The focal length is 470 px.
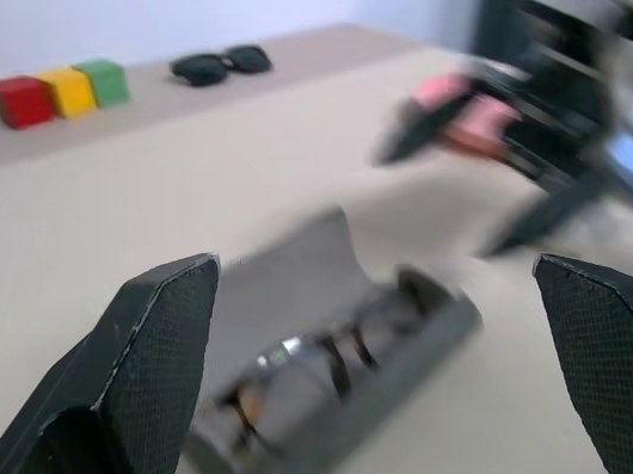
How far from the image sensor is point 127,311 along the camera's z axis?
7.1cm

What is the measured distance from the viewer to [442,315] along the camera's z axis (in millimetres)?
243

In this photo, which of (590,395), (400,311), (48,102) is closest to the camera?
(590,395)

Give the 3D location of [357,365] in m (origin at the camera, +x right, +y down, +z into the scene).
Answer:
(0.022, 0.068, 0.250)

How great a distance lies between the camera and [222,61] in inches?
25.58

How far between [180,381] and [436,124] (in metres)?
0.24

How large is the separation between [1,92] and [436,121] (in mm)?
451

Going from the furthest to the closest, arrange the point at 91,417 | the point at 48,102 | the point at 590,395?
the point at 48,102 → the point at 590,395 → the point at 91,417

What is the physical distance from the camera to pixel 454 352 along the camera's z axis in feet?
0.86

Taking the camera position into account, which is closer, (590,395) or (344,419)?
(590,395)

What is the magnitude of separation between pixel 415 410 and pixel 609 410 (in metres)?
0.17

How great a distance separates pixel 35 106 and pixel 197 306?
20.62 inches

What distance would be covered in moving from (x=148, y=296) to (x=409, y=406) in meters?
0.19

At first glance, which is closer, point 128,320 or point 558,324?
point 128,320

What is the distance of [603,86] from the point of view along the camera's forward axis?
9.01 inches

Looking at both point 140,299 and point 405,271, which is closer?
point 140,299

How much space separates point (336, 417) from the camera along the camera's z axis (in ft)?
0.65

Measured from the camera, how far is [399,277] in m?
0.28

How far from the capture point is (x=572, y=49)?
0.23 m

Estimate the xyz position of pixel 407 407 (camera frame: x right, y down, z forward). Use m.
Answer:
(0.046, 0.086, 0.236)

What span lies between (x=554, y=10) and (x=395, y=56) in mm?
571

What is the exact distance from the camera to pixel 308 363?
9.88 inches

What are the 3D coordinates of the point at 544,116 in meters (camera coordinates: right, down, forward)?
(0.125, -0.066, 0.252)
